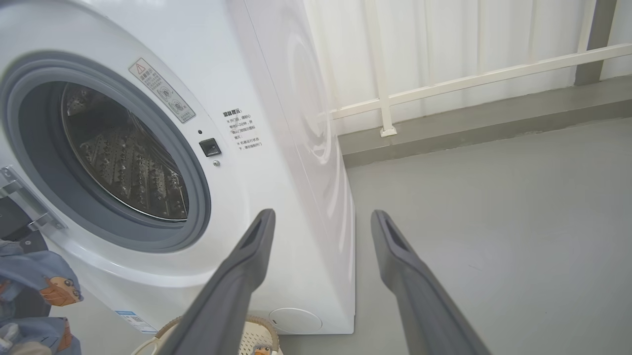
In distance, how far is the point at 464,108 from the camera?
1.20 m

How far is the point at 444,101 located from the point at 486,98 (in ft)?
0.64

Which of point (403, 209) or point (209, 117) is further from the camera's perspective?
point (403, 209)

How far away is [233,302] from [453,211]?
811 mm

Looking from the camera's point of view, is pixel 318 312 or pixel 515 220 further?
pixel 515 220

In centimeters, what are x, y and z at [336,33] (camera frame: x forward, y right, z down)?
(105.6, 9.6, -72.0)

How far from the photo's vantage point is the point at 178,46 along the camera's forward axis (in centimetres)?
23.4

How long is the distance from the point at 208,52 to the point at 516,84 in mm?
1418

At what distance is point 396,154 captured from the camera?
1109 mm

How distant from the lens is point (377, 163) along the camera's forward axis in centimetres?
112.9

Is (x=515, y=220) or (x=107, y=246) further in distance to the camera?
(x=515, y=220)

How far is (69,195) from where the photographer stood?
0.43 metres

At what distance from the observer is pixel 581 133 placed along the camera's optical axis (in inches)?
33.98

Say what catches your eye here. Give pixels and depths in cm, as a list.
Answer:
- blue label (131, 317): 60.7 cm

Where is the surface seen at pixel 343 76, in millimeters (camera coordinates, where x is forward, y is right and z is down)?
(1150, 134, -574)

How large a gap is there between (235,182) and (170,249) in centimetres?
22.5

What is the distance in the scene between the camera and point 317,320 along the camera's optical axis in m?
0.49

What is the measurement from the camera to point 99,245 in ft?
1.55
